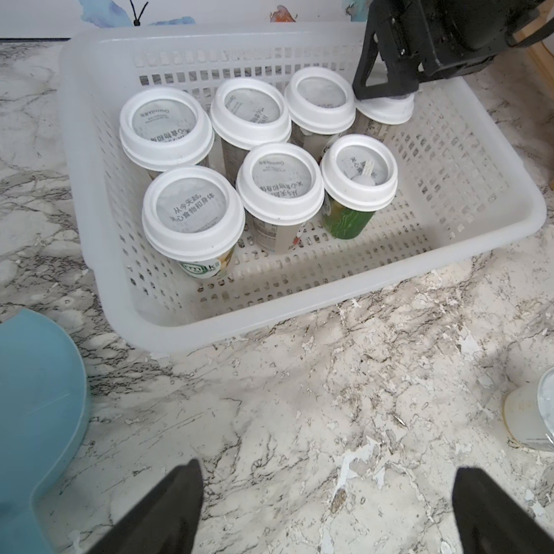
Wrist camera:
Prompt: am I lined up on the white perforated basket seen at (305, 275) to within 2 cm
Answer in JSON.
Response: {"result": false}

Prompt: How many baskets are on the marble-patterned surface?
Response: There is one basket.

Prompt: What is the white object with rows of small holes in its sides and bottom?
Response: A plastic basket

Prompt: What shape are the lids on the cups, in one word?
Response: Round

